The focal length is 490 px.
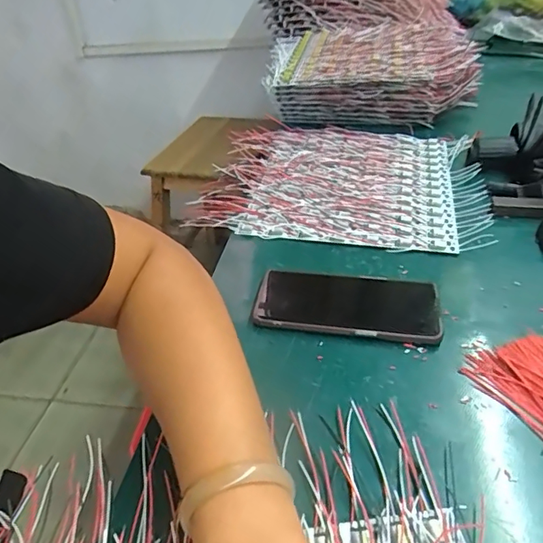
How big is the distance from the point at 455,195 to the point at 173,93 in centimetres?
111.1

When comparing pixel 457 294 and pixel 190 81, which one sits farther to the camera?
pixel 190 81

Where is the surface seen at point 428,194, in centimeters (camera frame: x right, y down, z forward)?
(19.2, -9.4, 60.1)

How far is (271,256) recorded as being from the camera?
533mm

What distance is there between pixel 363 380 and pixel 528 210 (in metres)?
0.307

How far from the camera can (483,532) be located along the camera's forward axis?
0.967 ft

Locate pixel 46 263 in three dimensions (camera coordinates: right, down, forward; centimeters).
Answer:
(-13.0, -0.5, 28.3)

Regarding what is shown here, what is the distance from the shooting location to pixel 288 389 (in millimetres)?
385

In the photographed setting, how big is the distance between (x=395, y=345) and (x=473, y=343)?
6.5 cm

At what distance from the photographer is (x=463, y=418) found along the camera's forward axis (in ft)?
1.173

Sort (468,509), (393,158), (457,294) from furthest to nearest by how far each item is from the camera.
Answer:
(393,158) → (457,294) → (468,509)

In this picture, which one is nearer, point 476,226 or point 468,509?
point 468,509

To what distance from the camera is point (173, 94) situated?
147.7 cm

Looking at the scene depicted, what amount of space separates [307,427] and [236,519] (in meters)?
0.132

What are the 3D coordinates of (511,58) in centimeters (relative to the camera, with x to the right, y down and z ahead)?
(48.1, -42.6, 97.9)

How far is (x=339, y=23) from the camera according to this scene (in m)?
1.033

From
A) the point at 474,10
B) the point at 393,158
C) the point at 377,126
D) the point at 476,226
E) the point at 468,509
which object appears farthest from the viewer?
the point at 474,10

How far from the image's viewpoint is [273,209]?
579 mm

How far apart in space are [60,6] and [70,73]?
186mm

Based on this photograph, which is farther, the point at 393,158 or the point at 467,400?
the point at 393,158

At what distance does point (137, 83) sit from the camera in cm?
150.4

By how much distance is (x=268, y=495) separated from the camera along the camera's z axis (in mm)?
243

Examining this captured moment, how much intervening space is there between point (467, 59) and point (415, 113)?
0.117m
